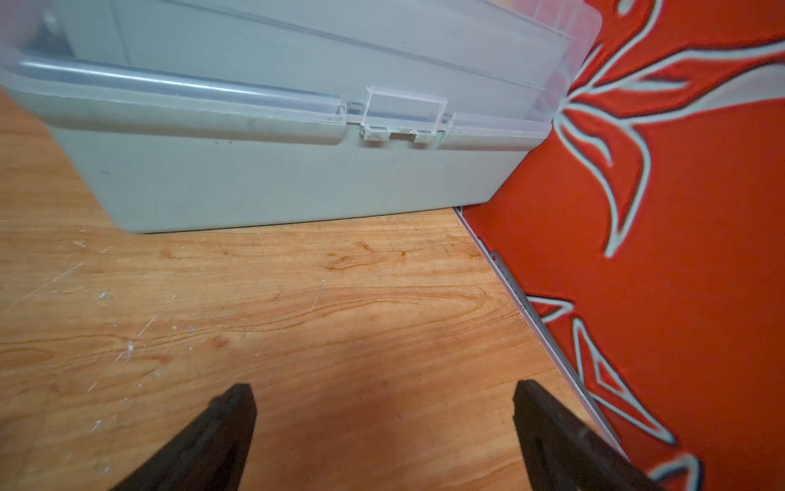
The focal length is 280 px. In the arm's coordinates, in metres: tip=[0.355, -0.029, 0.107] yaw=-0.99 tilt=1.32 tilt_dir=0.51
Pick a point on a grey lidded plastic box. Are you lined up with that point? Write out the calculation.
Grey lidded plastic box: pixel (297, 179)
Spot straight below the gripper: (339, 464)
Error right in the image ~ -0.067 m
Error up in the image ~ 0.161 m
Image right, in the arm's axes = (cos(yaw), sin(yaw)) = (cos(-0.99), sin(-0.99)) = (0.549, -0.836)
Image up, in the arm's axes = (-sin(yaw), cos(yaw)) = (0.836, 0.549)
Move = error right * image right + error up * image up = -0.067 * (0.549, -0.836) + 0.161 * (0.836, 0.549) = (0.098, 0.144) m
Target = tip + move = (0.355, -0.029) + (0.098, 0.144) = (0.453, 0.115) m
Length of the move = sqrt(0.098**2 + 0.144**2) = 0.174 m
Lined up (within 0.02 m)? 0.174 >= 0.02, so no
